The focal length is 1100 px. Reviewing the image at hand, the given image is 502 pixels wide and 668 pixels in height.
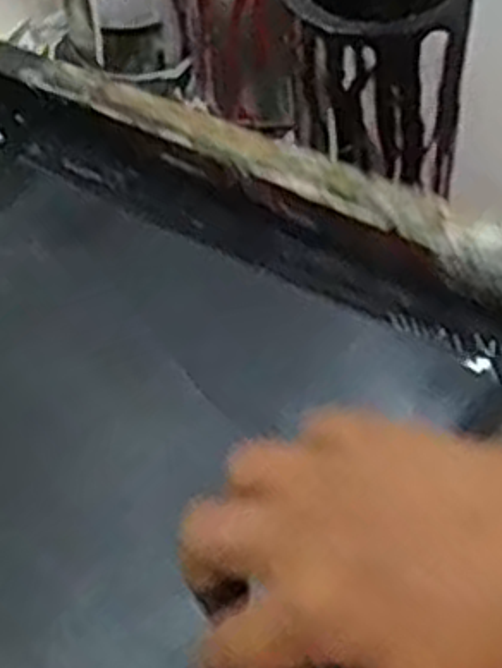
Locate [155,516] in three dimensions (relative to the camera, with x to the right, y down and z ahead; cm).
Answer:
(-4.3, 8.1, 48.9)

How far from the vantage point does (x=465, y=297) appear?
0.521m

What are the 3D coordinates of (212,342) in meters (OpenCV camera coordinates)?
(-0.020, 0.004, 0.555)

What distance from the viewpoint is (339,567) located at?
30.6 cm

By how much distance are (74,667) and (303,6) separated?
36.5cm

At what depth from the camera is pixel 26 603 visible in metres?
0.469

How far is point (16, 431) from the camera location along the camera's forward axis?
54.9 centimetres

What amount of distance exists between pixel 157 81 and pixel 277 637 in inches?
22.24

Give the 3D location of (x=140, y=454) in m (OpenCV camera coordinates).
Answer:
(-0.053, 0.057, 0.519)

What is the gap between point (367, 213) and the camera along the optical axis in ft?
1.794

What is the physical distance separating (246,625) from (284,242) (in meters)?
0.314

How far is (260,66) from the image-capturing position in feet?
2.344

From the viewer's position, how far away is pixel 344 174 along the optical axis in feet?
1.880

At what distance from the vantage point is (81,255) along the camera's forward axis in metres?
0.631

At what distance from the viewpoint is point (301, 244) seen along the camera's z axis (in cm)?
59.2

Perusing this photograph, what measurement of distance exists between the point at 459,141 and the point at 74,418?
26.6 cm

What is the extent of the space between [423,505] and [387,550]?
1.8 cm
